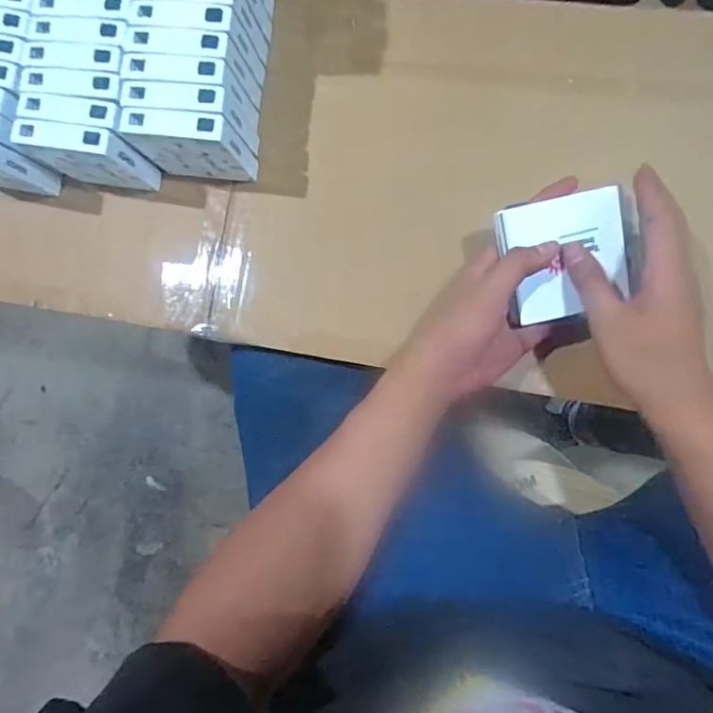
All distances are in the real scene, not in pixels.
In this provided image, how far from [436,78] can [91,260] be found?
0.367 metres

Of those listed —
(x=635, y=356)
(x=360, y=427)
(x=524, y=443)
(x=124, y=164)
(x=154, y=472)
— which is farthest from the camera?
(x=154, y=472)

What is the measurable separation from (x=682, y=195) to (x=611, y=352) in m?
0.208

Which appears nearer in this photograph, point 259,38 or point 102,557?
point 259,38

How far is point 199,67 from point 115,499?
1.141 meters

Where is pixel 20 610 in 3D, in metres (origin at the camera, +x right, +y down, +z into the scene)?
(-0.826, 0.624, 1.311)

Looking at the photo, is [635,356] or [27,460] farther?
[27,460]

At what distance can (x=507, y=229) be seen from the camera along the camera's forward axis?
390mm

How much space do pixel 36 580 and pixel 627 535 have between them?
1.402 m

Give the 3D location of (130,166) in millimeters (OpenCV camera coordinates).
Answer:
(-193, -162, 456)

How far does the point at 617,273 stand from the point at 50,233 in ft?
1.687

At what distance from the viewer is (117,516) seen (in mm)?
1291

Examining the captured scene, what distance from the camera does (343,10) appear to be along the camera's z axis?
0.483 meters

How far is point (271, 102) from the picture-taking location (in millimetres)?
482

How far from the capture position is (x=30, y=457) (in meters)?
1.316

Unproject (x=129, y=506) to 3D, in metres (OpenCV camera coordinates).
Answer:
(-0.546, 0.360, 1.282)

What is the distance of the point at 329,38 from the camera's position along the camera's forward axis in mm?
475

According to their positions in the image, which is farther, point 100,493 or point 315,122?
point 100,493

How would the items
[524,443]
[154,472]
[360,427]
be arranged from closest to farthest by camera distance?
[360,427] → [524,443] → [154,472]

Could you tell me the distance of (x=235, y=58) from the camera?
42.7 centimetres

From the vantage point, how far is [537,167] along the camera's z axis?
494 mm

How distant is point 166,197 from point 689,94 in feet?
1.527

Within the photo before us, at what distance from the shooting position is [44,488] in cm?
131.6
